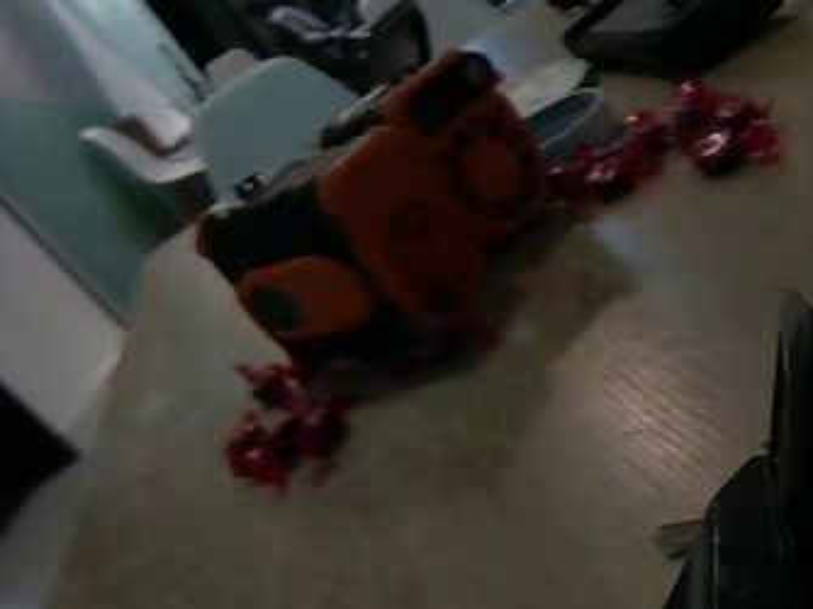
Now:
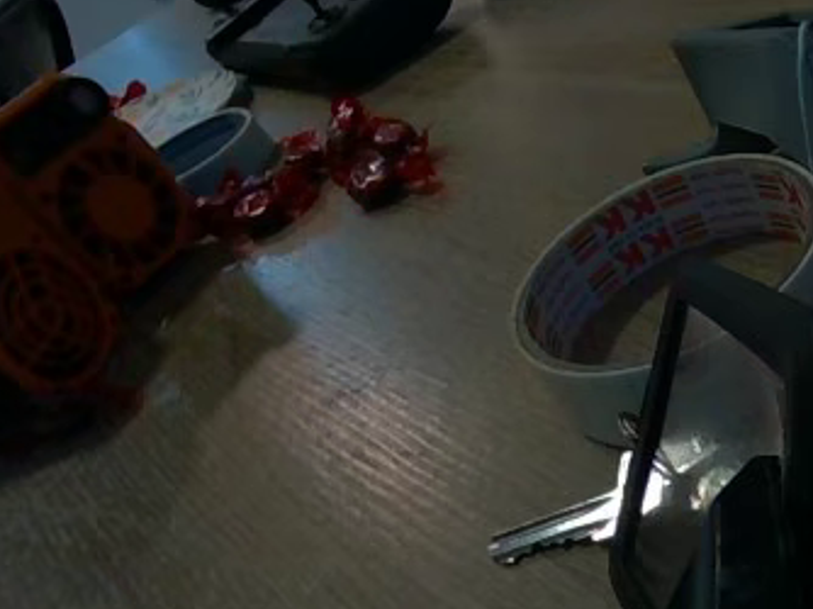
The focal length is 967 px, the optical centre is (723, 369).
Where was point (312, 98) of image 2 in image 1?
[653, 81]
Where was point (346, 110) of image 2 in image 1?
[690, 89]
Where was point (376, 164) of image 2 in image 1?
[720, 135]
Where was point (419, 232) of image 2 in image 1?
[762, 197]
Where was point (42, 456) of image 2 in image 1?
[419, 379]
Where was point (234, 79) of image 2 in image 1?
[584, 66]
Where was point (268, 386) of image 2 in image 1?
[619, 328]
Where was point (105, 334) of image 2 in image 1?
[474, 279]
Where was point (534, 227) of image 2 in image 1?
out of view
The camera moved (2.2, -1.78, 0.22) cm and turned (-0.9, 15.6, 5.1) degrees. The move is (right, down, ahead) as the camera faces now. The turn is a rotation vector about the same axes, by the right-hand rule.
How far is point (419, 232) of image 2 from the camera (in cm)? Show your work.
Same point in image 1: (762, 197)
Lens distortion: small
With the camera's turn undone = (762, 197) rotated by (0.9, -15.6, -5.1) degrees = (478, 185)
Disparity in x = 478 − 419 = 59 px
Pixels from centre = 478 − 723 = -245 px
Depth = (focal length × move right − pixels from centre × move ahead) ÷ disparity = (967 × 2.2 − (-245) × 0.22) ÷ 59 = (2127.4 − (-53.9)) ÷ 59 = 2181.3 ÷ 59 = 37.0 cm
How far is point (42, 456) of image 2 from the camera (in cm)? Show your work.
Same point in image 1: (419, 379)
Lens distortion: too large to triangulate
Depth by eye ≈ 34.7 cm
